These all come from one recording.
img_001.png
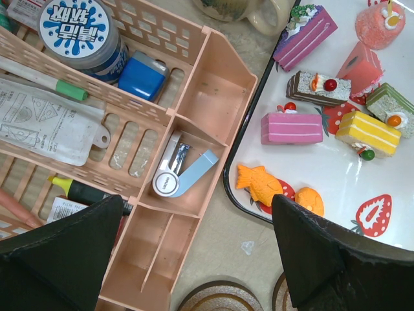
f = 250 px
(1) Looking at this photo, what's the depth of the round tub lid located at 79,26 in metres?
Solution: 0.220
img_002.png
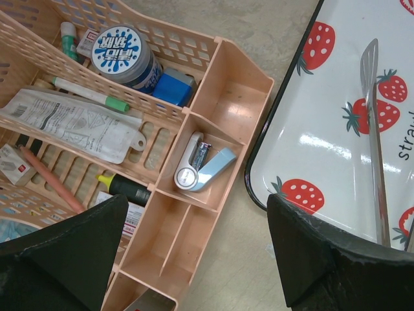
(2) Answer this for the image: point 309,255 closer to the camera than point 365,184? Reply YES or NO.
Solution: YES.
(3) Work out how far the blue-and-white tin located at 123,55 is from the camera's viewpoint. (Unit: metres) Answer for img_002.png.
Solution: 0.277
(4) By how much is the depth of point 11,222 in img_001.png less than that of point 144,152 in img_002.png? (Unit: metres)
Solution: 0.070
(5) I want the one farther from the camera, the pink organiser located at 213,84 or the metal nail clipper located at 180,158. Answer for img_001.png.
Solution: pink organiser
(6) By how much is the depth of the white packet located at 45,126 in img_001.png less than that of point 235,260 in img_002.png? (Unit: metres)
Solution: 0.049
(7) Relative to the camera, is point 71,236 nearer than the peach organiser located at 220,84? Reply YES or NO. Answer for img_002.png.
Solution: YES.
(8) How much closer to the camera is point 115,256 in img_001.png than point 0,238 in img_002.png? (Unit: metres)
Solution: 0.106
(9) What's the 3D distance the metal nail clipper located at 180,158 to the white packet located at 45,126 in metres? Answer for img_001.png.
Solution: 0.141
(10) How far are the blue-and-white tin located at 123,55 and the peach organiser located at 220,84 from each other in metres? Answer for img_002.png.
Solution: 0.115
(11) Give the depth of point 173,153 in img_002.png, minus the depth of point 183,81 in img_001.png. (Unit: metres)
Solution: -0.054
